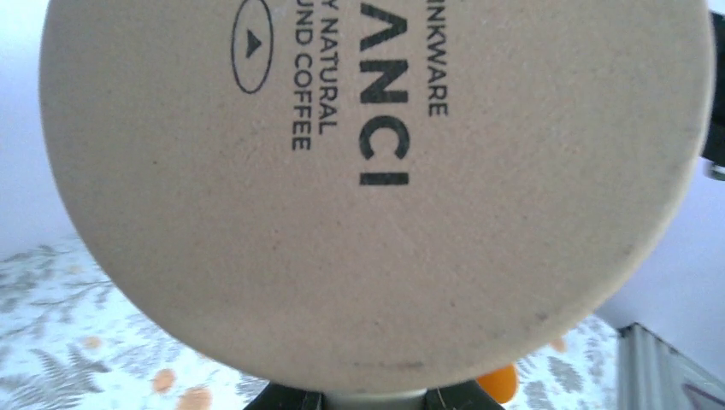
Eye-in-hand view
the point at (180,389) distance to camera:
37 cm.
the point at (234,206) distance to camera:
6 cm.
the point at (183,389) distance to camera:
37 cm.
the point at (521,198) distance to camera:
5 cm.
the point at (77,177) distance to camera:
6 cm.
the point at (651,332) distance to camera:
74 cm.
